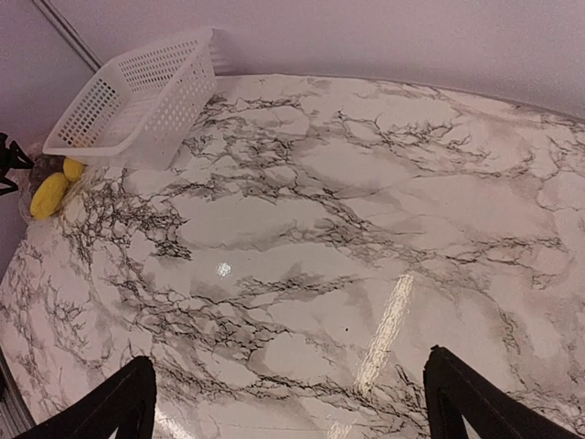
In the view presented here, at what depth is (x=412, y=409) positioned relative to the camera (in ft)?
0.701

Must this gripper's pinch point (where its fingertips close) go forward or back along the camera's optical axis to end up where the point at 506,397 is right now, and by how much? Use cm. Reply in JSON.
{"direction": "back", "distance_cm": 3.5}

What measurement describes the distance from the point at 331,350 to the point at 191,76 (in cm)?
41.1

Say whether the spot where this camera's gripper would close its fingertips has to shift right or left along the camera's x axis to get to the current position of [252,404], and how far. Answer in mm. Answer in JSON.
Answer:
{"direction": "left", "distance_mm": 31}

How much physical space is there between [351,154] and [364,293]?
163 mm

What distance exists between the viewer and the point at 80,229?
48.5 cm

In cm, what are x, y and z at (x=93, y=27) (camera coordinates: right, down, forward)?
(-46.1, -45.6, 56.8)

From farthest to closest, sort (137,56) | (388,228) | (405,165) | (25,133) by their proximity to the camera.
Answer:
(25,133)
(137,56)
(405,165)
(388,228)

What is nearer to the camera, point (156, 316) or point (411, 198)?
point (411, 198)

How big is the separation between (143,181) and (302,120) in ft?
0.877

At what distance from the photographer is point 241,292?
320 mm

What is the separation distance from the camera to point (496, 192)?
10.70 inches

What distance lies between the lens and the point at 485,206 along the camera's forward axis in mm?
271

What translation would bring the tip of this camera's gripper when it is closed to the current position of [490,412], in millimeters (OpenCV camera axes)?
(49, -4, -38)

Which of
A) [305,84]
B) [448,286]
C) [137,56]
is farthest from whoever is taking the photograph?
[137,56]

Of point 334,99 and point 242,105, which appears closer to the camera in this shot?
point 334,99

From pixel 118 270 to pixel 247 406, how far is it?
0.266m

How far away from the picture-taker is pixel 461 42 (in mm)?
301

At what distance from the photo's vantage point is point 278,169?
38.2cm

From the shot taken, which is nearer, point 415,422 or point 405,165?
point 415,422

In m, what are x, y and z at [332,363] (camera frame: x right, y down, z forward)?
(0.042, 0.129, 0.256)

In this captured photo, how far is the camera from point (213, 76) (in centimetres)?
49.3

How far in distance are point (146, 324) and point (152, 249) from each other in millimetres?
102

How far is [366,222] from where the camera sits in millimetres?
309

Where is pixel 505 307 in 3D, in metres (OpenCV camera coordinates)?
(0.195, 0.080, 0.222)

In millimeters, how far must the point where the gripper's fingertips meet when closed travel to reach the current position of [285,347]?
197

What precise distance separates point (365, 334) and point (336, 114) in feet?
0.893
